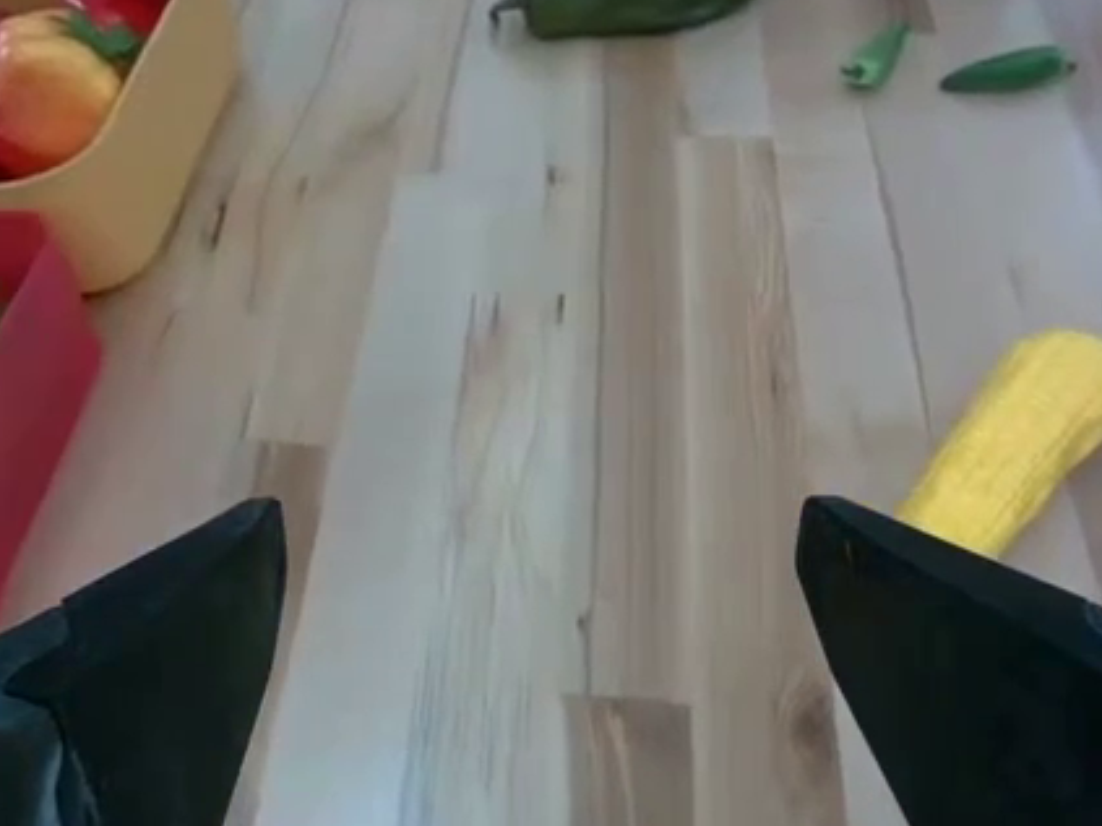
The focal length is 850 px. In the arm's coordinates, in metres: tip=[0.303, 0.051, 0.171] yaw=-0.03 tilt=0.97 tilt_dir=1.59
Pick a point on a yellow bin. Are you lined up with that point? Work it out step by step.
Yellow bin: at (155, 178)
Spot straight below the gripper: (545, 801)
Offset right in the image ≈ -0.154 m
Offset up in the image ≈ 0.243 m
Image right, in the arm's axes = (cos(yaw), sin(yaw)) = (cos(-0.03), sin(-0.03)) = (1.000, -0.030)
Image up, in the arm's axes = (-sin(yaw), cos(yaw)) = (0.030, 1.000)
Move = offset right × image right + offset up × image up = -0.154 × (1.000, -0.030) + 0.243 × (0.030, 1.000) = (-0.147, 0.248) m
Target = tip + move = (0.303, 0.051) + (-0.147, 0.248) = (0.156, 0.299) m
Length of the move = √((-0.147)² + 0.248²) = 0.288 m
Lined up (within 0.02 m)? 0.288 ≥ 0.02, so no
